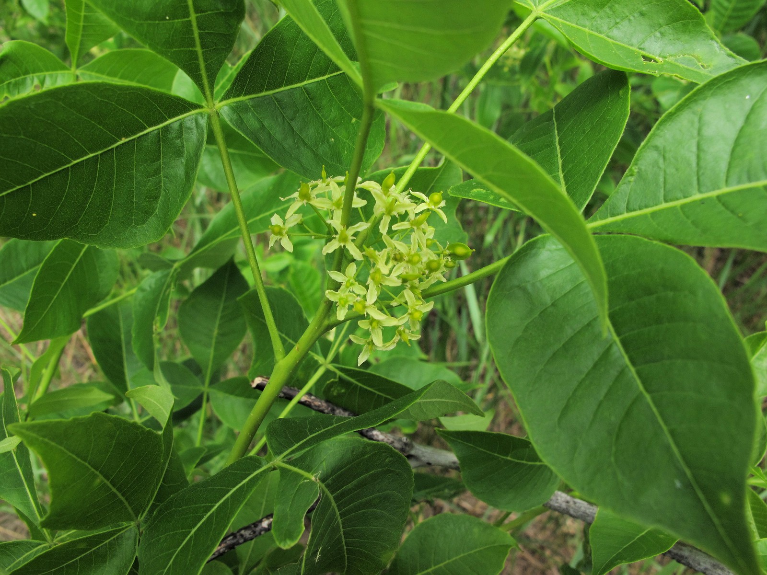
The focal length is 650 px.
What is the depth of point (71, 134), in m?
0.16
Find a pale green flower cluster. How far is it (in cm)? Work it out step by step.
Pixel: (381, 264)
Endpoints: (323, 172), (420, 337)
Apparent span = sqrt((420 - 323)^2 + (337 - 172)^2) = 191 px
True span: about 5.1 cm
Depth = focal length * true span / apparent span = 650 * 5.1 / 191 = 17.4 cm
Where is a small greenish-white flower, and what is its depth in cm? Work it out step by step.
Pixel: (379, 328)
Endpoints: (364, 329), (406, 319)
Apparent span = sqrt((406 - 364)^2 + (329 - 319)^2) = 43 px
True span: about 1.3 cm
Depth = focal length * true span / apparent span = 650 * 1.3 / 43 = 19.7 cm
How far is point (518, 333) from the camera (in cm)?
13.8
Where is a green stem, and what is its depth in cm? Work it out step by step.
Pixel: (247, 236)
Endpoints: (213, 109), (279, 360)
Apparent span = sqrt((279 - 213)^2 + (360 - 109)^2) = 260 px
True span: about 7.2 cm
Depth = focal length * true span / apparent span = 650 * 7.2 / 260 = 18.0 cm
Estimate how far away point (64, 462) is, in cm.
14.6
